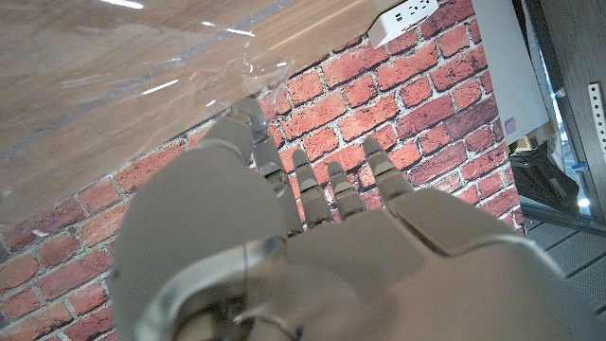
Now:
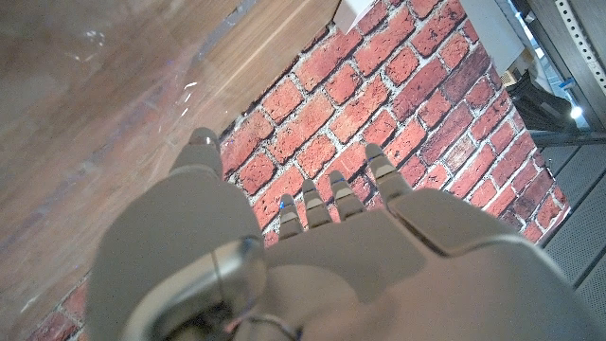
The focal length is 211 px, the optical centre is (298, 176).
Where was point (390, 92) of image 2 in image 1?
[399, 111]
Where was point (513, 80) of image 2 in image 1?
[529, 147]
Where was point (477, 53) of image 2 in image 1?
[488, 103]
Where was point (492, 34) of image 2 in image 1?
[520, 96]
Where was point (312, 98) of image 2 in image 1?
[331, 94]
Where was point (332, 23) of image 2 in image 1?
[366, 35]
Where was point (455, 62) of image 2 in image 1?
[465, 105]
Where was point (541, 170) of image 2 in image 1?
[518, 227]
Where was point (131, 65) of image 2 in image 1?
[206, 13]
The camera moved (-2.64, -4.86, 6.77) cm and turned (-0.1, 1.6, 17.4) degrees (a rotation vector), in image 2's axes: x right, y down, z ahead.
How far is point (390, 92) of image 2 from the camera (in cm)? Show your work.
Match in image 1: (399, 111)
Lens distortion: small, but non-square pixels can throw off triangulation
Depth by eye ≈ 52.2 cm
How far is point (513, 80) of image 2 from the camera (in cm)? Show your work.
Match in image 1: (529, 147)
Lens distortion: small, but non-square pixels can throw off triangulation
Depth by eye ≈ 130.1 cm
